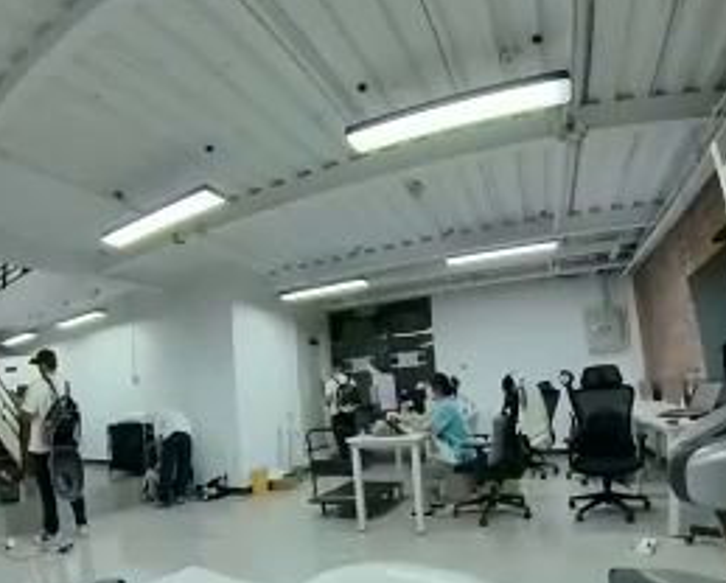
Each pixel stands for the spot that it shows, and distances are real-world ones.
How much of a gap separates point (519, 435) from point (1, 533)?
493.2 centimetres

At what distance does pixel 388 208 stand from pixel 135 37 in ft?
9.380

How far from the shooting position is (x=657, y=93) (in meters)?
2.634

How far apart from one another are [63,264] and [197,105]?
8.967ft

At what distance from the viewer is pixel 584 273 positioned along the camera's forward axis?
5281mm

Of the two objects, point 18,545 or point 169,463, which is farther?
point 169,463

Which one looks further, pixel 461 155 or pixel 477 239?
pixel 477 239

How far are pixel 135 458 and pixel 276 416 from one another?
6.317 ft

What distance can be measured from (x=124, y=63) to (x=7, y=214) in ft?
7.323

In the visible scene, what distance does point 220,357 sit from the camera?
5.072 meters

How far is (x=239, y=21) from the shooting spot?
2.004 meters

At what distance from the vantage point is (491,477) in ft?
10.670

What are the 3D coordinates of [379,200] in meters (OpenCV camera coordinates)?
(0.159, -0.891, 4.184)

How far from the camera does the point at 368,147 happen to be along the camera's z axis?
255.1cm

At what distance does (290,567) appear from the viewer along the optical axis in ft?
8.120

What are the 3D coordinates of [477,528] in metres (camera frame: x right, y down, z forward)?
(0.917, 1.854, 2.930)

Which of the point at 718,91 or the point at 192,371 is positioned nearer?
the point at 718,91

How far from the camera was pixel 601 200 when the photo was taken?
435.9 cm

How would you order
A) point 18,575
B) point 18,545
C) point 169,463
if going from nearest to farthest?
point 18,575
point 18,545
point 169,463

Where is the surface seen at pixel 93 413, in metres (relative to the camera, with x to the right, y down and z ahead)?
(-4.103, 1.690, 5.659)

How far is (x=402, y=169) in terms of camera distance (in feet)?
10.694

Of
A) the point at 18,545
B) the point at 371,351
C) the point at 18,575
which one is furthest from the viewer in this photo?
the point at 371,351

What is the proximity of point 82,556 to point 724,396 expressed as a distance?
16.584ft
